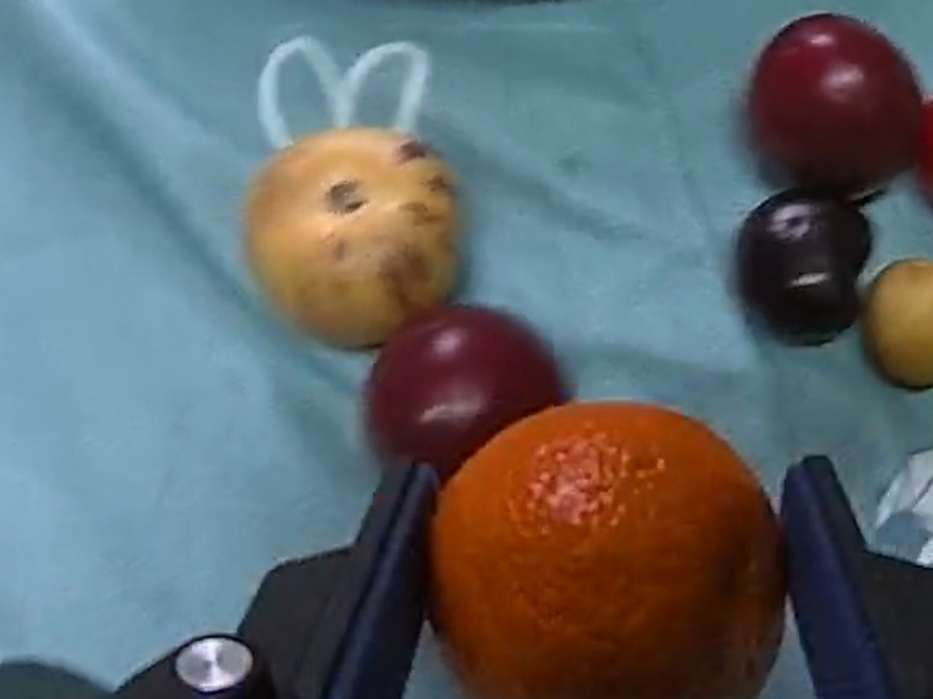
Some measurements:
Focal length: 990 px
For a robot that picked up the spotted yellow fruit at (354, 233), which way would it carry it to reach the orange at (607, 609), left or right in the frame? Answer: right
If the robot picked up the dark red plum and carried it over to the spotted yellow fruit at (354, 233), would it move up or down in the image? Answer: up
How do I get the dark red plum at (459, 386) to the location of the orange at (607, 609)? Answer in camera directions: left/right, up/down, forward/back. (in m) Use signs: + is right and down and forward. Answer: [+0.025, +0.012, -0.069]
